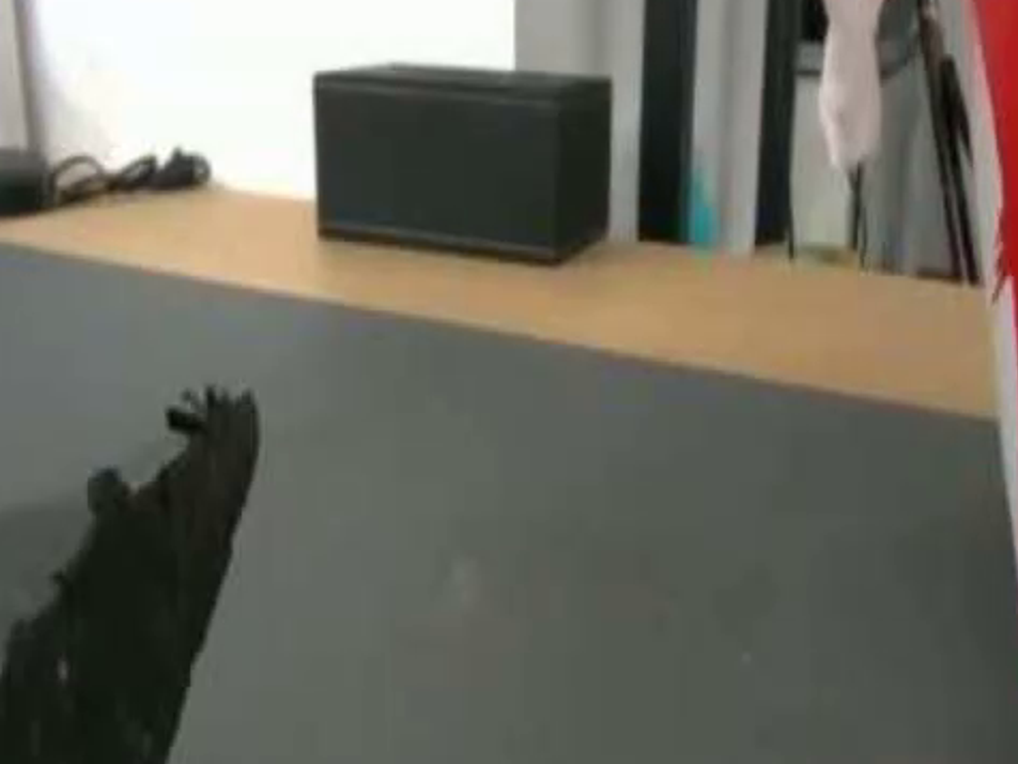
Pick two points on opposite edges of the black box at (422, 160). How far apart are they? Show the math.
Actual span: about 22.4 cm
Endpoints: (315, 155), (608, 171)
Span in the image = sqrt((608 - 315)^2 + (171 - 155)^2) = 293 px
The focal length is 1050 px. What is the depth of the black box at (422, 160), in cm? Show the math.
Depth = focal length * actual span / span in the image = 1050 * 22.4 / 293 = 80.3 cm
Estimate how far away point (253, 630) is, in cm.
34.9
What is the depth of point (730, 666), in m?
0.338
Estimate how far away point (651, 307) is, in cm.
68.3
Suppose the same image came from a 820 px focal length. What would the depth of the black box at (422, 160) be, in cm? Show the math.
Depth = focal length * actual span / span in the image = 820 * 22.4 / 293 = 62.7 cm
